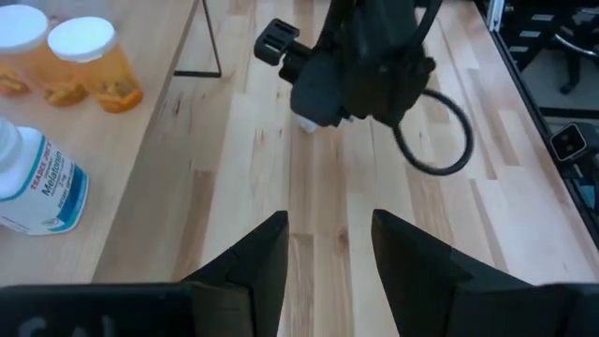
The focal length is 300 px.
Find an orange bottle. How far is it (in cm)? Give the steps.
Position in the image: (81, 38)
Opposite edges: (81, 79), (119, 46)
Span in the image = sqrt((119 - 81)^2 + (79 - 46)^2) = 50 px
Real span: about 4.0 cm
Depth = focal length * real span / span in the image = 300 * 4.0 / 50 = 24.0 cm
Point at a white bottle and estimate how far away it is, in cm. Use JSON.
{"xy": [44, 183], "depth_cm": 18.3}
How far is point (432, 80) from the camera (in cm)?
53.4
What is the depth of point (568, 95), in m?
1.930
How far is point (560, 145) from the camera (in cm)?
44.3
